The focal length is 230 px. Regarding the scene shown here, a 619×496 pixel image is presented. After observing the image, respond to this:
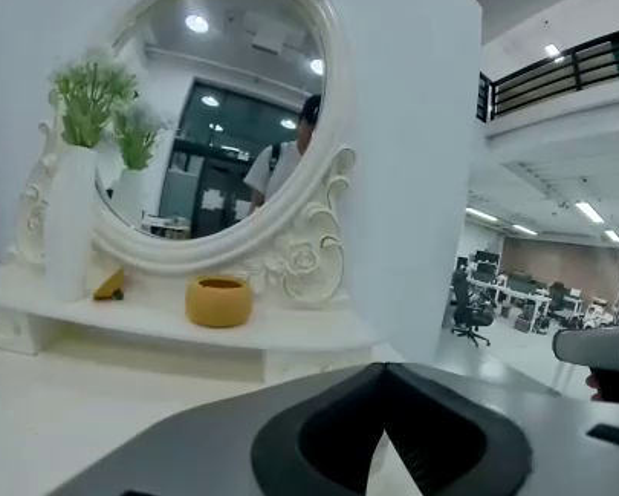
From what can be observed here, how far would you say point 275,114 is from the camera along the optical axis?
441 mm

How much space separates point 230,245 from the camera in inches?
15.33

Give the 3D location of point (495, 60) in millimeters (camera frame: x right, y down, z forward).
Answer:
(2287, -2643, 1923)

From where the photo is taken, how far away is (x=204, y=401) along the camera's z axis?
0.280m

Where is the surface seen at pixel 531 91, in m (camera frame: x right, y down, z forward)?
(2.443, -1.960, 1.583)

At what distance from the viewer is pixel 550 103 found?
4.036ft

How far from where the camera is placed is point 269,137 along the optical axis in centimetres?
44.2

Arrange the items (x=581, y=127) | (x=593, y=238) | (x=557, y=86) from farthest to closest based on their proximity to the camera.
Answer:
1. (x=593, y=238)
2. (x=557, y=86)
3. (x=581, y=127)

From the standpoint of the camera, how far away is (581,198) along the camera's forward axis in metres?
1.982

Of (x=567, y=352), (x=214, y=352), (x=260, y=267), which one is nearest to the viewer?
(x=567, y=352)

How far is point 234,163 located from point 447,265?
56.2 cm

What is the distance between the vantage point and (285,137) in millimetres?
442

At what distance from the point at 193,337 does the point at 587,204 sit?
4.694m

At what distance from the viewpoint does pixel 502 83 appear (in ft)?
6.511

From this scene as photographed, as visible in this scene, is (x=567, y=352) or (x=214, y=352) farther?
(x=214, y=352)

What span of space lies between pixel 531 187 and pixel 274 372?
13.436 ft

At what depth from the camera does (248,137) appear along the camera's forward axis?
44.1cm

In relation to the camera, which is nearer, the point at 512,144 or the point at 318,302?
the point at 318,302

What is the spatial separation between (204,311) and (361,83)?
1.728ft

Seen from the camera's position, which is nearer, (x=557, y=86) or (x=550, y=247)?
(x=557, y=86)

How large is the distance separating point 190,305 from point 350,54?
542mm

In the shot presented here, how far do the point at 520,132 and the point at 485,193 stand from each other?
174.1 cm

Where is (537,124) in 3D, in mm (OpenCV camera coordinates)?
(2227, -1347, 1448)
